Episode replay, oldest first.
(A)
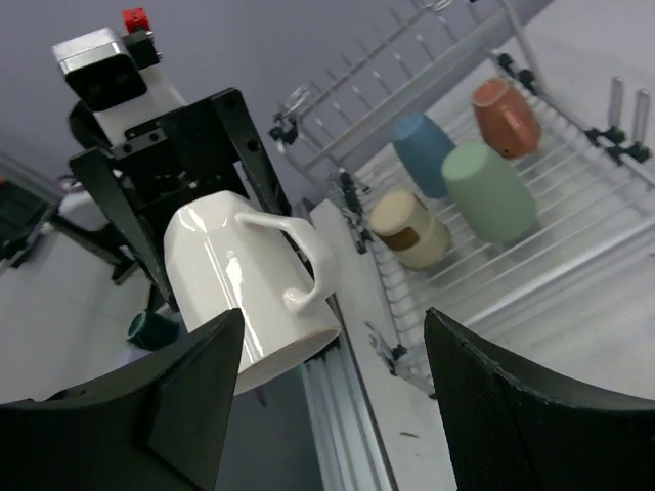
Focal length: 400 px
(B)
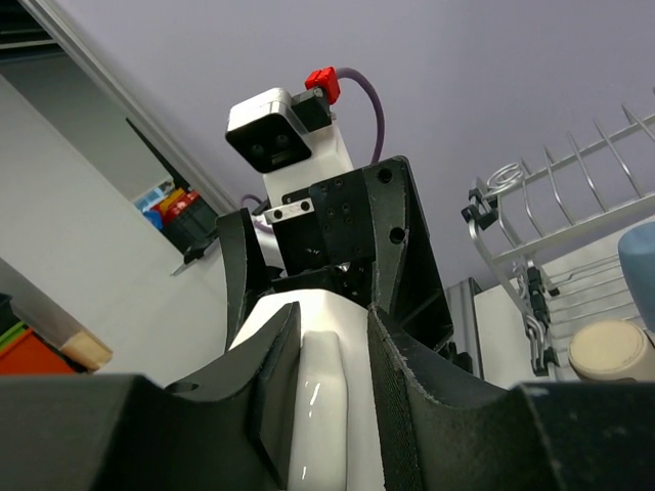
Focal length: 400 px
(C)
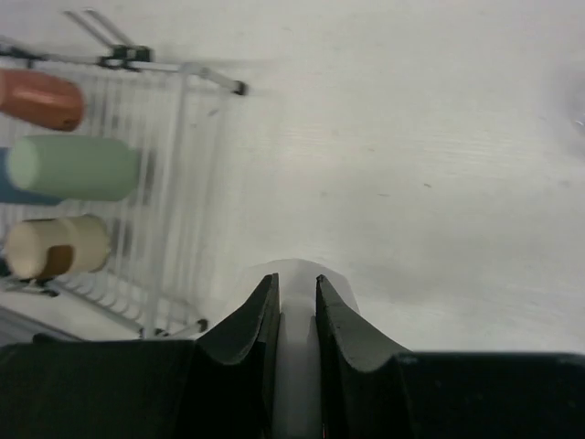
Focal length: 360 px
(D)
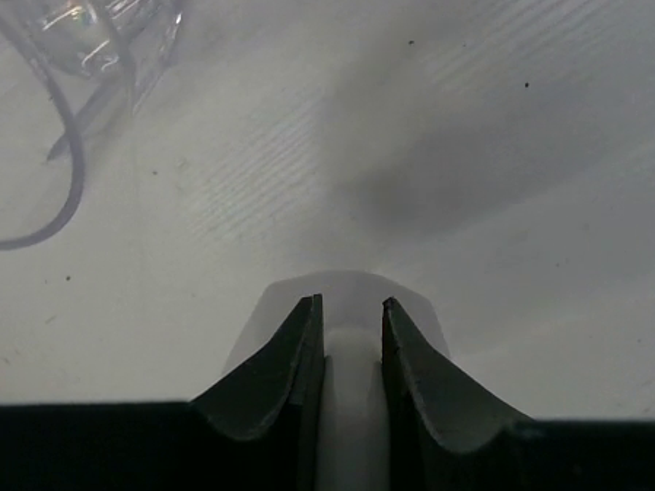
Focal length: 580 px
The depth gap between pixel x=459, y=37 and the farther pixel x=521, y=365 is 10.8 cm.
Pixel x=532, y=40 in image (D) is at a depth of 18.8 cm.
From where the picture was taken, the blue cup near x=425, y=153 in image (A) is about 51.7 cm away.
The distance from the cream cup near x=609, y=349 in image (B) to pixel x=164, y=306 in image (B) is 261.5 cm.
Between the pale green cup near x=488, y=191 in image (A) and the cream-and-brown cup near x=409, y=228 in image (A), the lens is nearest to the pale green cup.
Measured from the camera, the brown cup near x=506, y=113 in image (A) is 46.3 cm away.
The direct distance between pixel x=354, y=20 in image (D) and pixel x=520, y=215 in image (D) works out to 10.5 cm.
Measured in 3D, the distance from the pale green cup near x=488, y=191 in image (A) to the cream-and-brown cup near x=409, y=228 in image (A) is 9.9 cm.
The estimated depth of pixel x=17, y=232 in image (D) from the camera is 29.5 cm.
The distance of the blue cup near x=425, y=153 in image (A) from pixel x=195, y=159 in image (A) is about 31.7 cm.
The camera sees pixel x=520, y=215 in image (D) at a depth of 23.6 cm.
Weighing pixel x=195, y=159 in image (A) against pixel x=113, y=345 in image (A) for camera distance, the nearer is pixel x=195, y=159 in image (A).
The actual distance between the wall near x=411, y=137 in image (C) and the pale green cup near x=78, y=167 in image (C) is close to 33.8 cm.
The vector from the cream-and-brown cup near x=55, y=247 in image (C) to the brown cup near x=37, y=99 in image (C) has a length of 16.9 cm.
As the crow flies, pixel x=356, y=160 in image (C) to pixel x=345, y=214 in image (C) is 5.6 cm.
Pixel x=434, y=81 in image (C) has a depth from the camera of 33.1 cm.
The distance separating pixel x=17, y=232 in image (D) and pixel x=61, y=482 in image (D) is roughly 28.7 cm.
